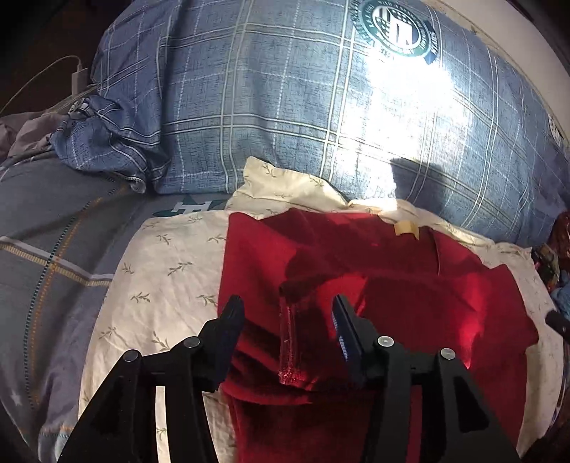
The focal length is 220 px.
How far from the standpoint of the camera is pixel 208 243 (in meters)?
0.218

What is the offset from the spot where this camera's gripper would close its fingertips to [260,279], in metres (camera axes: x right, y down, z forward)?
(-0.019, -0.008, 0.034)

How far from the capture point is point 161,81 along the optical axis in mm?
217

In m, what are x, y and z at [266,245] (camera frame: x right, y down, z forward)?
(-0.016, 0.001, 0.175)

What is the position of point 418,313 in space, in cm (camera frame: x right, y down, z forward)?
(11.6, 6.2, 16.2)

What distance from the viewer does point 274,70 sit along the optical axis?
9.08 inches

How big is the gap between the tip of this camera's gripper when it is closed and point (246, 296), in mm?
39

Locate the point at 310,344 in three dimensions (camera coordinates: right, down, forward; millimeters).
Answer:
(15, 62, 127)

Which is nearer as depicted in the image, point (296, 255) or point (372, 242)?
point (296, 255)

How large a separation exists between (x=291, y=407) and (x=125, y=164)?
0.331 meters

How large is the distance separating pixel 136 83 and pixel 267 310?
0.369 metres

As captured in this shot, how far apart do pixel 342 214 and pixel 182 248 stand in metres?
0.182

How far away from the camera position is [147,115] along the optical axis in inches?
9.09

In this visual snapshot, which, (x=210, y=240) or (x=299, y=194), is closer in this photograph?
(x=210, y=240)

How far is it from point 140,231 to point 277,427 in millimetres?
260

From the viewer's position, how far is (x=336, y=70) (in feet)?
0.742

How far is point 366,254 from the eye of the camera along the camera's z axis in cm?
21.7

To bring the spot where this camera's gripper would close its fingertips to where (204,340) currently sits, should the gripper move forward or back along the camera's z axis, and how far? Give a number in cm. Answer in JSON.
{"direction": "back", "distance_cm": 5.3}

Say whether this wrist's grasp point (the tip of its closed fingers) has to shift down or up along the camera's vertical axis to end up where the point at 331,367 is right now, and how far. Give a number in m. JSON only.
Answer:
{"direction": "down", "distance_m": 0.041}

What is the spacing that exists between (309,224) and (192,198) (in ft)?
0.631

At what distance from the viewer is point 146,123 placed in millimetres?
236

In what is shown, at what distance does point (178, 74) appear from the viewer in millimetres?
229

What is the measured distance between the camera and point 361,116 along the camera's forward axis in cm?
25.4

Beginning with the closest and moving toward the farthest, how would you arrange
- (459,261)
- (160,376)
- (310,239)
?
1. (160,376)
2. (310,239)
3. (459,261)

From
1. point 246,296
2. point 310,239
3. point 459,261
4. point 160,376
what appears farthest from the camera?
point 459,261

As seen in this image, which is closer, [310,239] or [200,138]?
[310,239]

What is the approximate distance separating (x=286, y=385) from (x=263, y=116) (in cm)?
29.1
